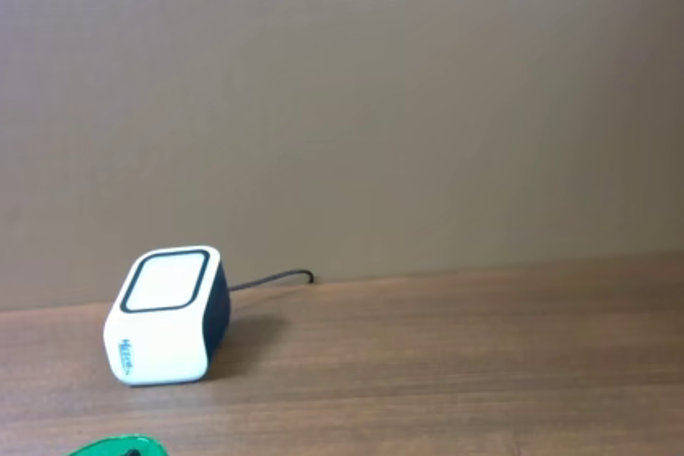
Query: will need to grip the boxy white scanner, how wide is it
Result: 4.1 inches
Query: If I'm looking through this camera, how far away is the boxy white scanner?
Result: 17.9 inches
